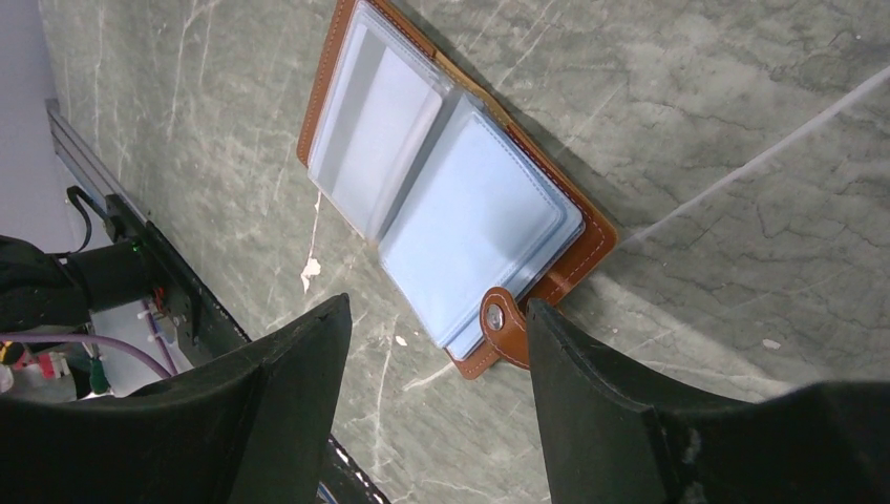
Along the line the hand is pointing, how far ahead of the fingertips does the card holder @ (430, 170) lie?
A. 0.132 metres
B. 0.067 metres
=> B
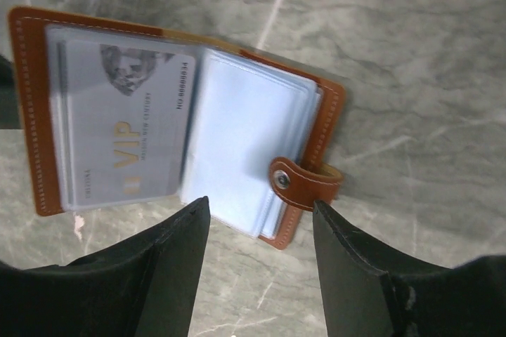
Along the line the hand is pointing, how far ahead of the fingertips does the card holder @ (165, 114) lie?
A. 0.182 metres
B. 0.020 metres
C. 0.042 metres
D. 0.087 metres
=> C
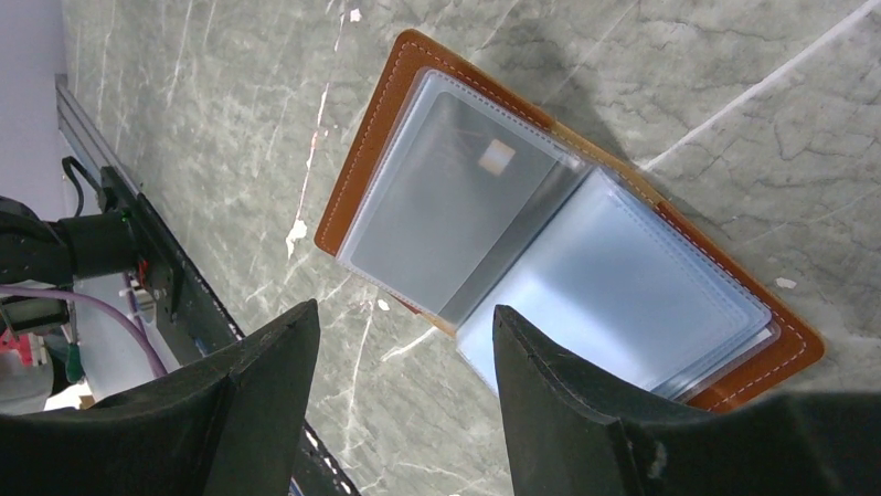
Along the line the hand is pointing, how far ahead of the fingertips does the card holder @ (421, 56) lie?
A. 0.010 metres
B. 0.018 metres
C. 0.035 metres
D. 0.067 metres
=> D
